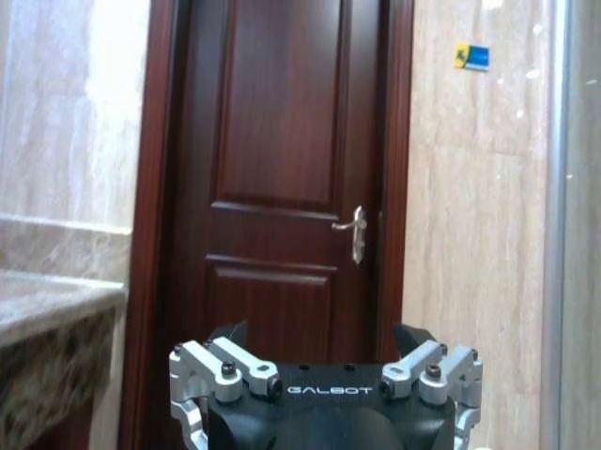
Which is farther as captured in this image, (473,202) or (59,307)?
(473,202)

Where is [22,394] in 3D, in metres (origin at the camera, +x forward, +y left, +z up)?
(0.553, 0.522, -0.230)

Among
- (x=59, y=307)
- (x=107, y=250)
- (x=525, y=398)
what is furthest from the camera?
(x=525, y=398)

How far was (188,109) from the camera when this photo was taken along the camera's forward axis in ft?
3.360

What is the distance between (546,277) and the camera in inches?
40.07

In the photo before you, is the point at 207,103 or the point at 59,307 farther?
the point at 207,103

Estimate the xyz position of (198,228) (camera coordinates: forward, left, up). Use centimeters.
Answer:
(101.1, 36.0, -0.2)

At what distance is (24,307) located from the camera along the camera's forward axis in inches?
22.30

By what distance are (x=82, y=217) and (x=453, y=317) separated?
1162 millimetres

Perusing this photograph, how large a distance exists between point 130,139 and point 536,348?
4.570ft

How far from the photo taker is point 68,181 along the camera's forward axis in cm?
88.2

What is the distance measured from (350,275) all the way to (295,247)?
0.207 m

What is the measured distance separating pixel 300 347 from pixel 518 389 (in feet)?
2.363

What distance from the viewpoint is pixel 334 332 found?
1049 mm

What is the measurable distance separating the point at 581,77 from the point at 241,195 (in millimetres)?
1204

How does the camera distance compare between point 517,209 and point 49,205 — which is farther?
point 517,209

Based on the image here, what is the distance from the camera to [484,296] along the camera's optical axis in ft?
3.283

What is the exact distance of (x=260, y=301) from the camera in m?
1.025

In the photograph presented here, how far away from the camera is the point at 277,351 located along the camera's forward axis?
3.368 feet

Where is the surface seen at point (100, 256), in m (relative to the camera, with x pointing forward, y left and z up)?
(0.862, 0.591, -0.062)

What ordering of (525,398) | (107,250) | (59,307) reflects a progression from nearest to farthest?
(59,307)
(107,250)
(525,398)

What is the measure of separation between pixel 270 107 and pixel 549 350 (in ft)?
3.622

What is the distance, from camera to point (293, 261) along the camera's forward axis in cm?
104.3
